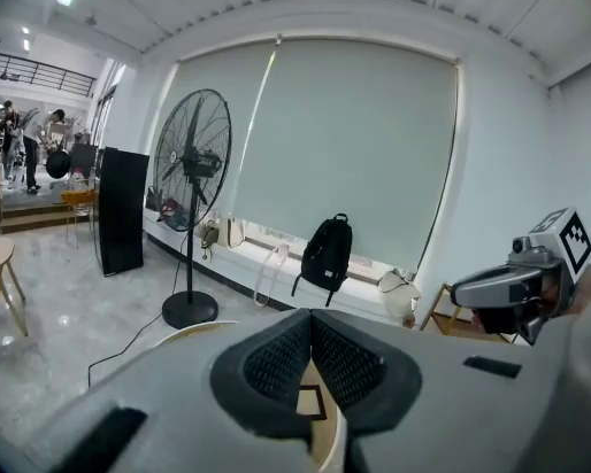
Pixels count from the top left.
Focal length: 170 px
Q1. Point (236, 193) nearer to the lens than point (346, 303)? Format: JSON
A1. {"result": false}

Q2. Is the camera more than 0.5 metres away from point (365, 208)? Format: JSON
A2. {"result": true}

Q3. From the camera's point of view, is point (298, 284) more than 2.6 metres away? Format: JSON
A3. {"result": false}

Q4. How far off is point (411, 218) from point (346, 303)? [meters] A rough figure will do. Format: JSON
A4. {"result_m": 0.8}

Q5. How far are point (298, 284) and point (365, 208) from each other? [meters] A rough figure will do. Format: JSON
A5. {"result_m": 0.8}

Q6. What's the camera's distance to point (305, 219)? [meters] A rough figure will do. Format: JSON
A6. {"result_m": 1.4}

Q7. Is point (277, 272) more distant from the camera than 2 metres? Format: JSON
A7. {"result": false}

